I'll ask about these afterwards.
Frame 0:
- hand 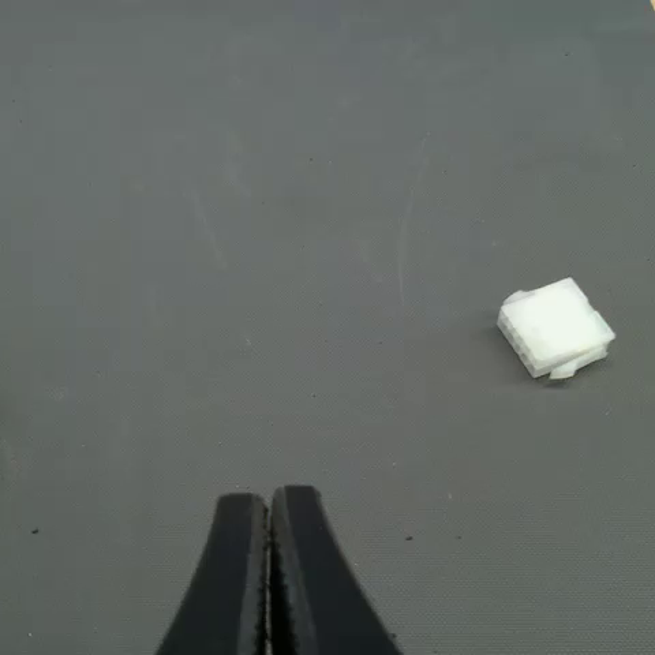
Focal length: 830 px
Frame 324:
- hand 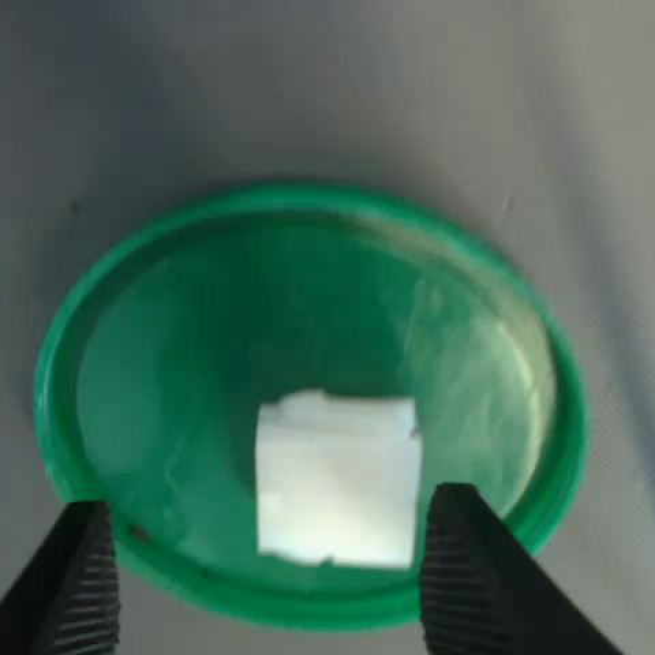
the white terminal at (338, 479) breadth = 28mm
